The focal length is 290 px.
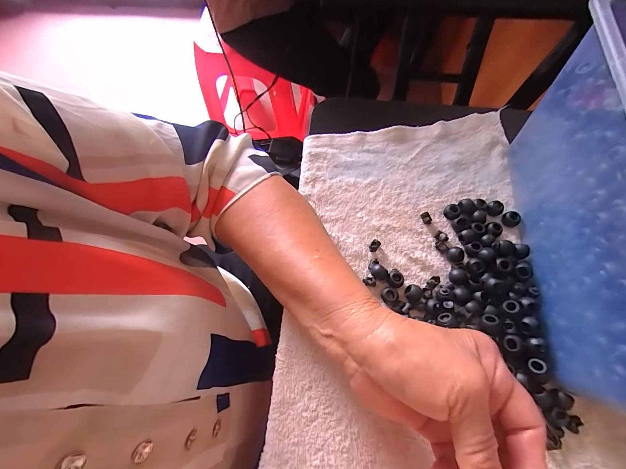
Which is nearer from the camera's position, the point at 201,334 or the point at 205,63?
the point at 201,334

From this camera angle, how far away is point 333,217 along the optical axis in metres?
0.297

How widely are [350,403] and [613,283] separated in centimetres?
20.2

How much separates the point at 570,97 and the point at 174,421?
15.23 inches

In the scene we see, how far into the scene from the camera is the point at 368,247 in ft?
0.935

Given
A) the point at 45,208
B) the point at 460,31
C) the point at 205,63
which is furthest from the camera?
the point at 460,31

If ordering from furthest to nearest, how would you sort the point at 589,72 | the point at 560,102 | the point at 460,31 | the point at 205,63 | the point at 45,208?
the point at 460,31
the point at 205,63
the point at 560,102
the point at 589,72
the point at 45,208

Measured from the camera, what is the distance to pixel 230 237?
10.44 inches

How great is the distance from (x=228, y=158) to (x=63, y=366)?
18.9 cm

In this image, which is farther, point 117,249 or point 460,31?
point 460,31

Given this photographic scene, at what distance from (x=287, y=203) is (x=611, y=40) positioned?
0.245 metres

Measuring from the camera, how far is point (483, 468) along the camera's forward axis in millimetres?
149

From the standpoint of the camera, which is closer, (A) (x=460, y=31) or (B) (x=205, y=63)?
(B) (x=205, y=63)

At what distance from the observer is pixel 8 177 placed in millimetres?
151

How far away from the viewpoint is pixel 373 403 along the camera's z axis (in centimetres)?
18.7

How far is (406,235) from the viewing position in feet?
0.951

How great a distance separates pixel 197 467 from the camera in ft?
0.712

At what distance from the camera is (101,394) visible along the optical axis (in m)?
0.169

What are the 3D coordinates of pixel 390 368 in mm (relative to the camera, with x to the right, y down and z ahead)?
(45, 78, 167)

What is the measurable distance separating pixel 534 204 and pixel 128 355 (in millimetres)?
350

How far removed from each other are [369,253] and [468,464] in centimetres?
16.9

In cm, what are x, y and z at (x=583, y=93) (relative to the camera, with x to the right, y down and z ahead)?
(20.5, -10.7, 21.8)

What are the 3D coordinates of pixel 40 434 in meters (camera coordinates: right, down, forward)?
(-0.130, 0.095, 0.137)
